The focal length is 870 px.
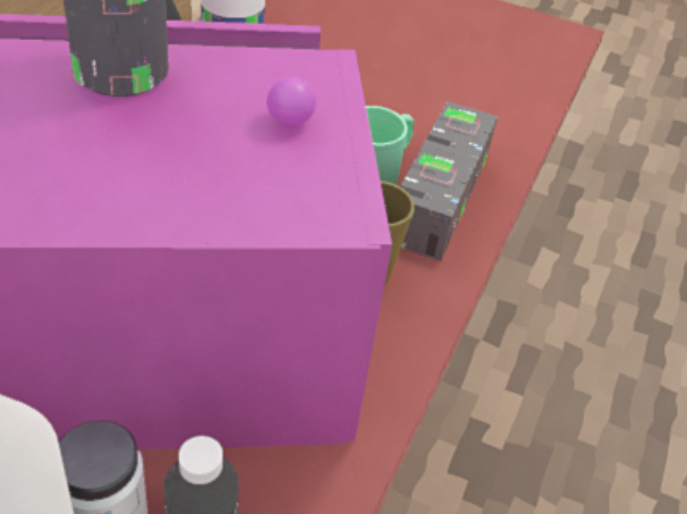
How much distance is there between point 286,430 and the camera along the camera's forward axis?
2.497ft

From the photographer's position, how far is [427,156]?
0.981 m

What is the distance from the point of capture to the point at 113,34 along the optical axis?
660 millimetres

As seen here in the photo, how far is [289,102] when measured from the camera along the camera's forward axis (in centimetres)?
67.3

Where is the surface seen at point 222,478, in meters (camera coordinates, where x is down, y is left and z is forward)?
(0.157, 0.086, 0.629)

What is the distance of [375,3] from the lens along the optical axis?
4.451 ft

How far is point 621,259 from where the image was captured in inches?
89.01

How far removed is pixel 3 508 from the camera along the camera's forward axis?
0.454m

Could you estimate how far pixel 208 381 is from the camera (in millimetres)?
702

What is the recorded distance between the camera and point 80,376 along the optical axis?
68.2cm
